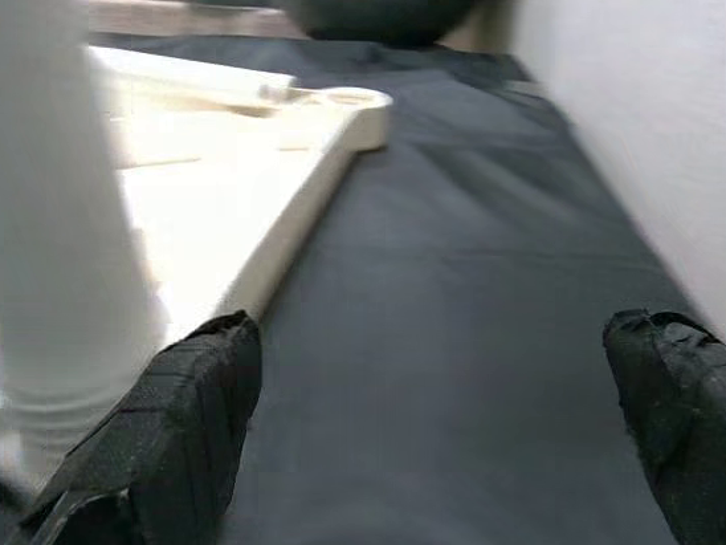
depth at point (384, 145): 50.7cm.
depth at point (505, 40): 81.6cm.
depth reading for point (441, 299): 30.5cm.
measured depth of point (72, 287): 15.5cm.
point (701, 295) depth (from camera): 34.3cm.
